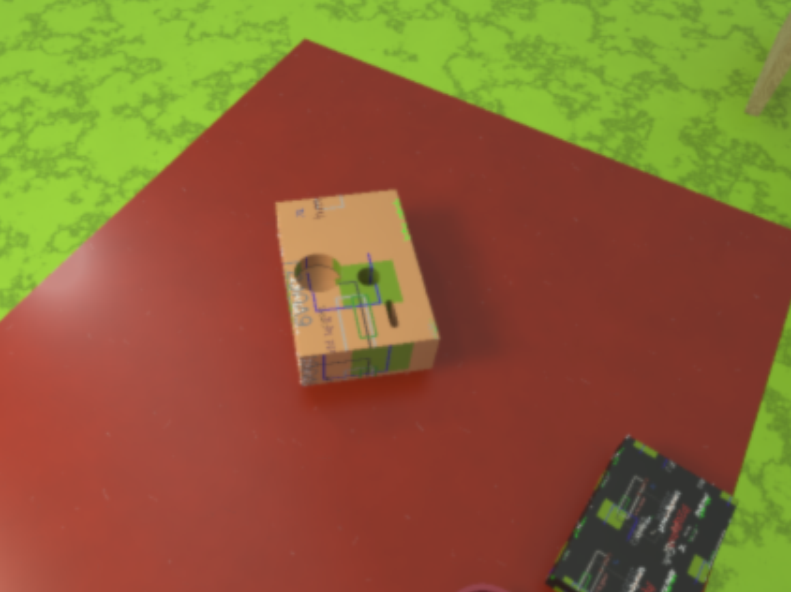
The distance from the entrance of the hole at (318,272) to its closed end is 18 mm.
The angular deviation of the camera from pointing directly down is 36°.
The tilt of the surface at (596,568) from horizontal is 0°.
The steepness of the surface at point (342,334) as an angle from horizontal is 0°.
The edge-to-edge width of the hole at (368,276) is 20 mm.
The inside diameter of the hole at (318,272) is 42 mm.
